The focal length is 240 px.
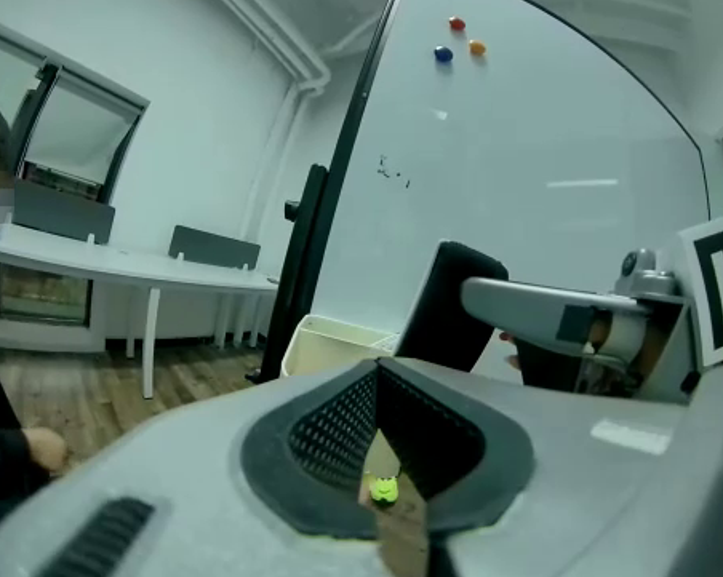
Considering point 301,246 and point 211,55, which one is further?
point 211,55

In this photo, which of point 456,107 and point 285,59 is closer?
point 456,107

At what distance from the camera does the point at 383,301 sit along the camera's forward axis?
0.274 m

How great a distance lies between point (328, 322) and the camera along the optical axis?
269 mm

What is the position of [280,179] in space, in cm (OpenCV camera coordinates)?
(-82.2, -107.1, 219.0)

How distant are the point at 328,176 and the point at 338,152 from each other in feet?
0.107

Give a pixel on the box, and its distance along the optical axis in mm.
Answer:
(327,346), 231 mm

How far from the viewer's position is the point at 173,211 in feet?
5.008

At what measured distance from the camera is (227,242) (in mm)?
1940

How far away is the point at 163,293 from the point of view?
163.6cm

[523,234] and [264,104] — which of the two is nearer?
[523,234]

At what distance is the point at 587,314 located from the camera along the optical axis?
9.5 cm

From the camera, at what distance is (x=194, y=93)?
1267 millimetres

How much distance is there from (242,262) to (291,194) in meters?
0.811

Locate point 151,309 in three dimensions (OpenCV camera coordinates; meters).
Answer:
(-1.127, 0.152, 1.083)

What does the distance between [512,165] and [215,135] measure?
220.9cm

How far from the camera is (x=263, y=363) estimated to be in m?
0.263

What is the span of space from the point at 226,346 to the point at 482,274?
8.496ft
